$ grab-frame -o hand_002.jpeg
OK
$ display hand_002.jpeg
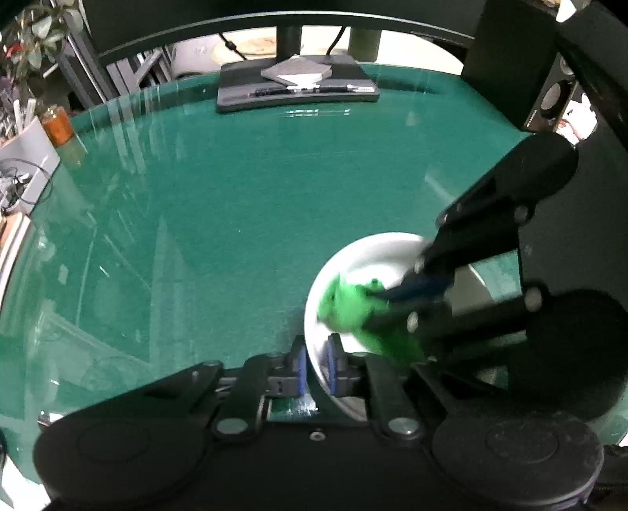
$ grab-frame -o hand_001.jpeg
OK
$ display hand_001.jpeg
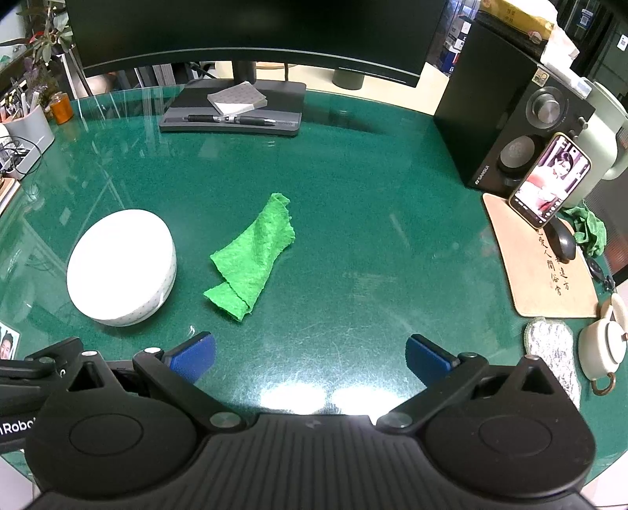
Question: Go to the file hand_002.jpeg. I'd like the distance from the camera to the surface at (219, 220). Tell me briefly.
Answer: 222 millimetres, roughly.

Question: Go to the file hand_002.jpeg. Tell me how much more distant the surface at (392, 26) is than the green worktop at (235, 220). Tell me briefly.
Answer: The gap is 34 millimetres.

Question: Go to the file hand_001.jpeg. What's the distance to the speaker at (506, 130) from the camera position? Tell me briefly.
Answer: It's 271 millimetres away.

